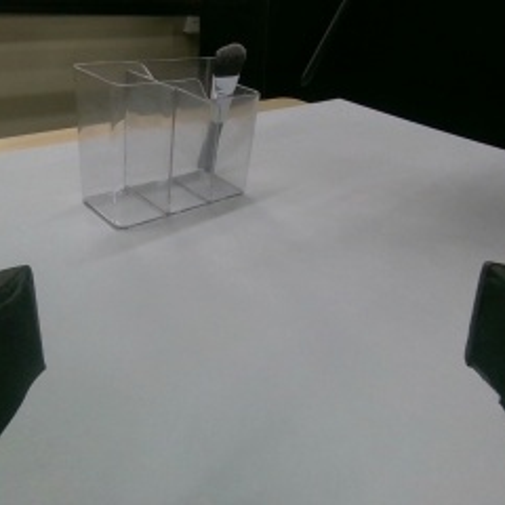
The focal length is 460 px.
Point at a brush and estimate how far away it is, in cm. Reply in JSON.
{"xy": [219, 108], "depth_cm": 32.6}
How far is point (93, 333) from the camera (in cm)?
23.4
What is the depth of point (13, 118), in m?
1.487
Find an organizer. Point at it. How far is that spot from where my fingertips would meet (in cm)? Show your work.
Where the fingertips would meet: pixel (248, 283), depth ≈ 11.4 cm
Organizer: pixel (169, 142), depth ≈ 31.1 cm
Ahead = object depth - fingertip depth = 31.1 - 11.4 = 19.7 cm
Right of the fingertips ≈ -3.7 cm
Down from the fingertips ≈ -8.3 cm
Total distance = √(ahead² + right² + down²) = √(19.7² + (-3.7)² + (-8.3)²) = 21.7 cm
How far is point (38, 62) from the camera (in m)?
1.458
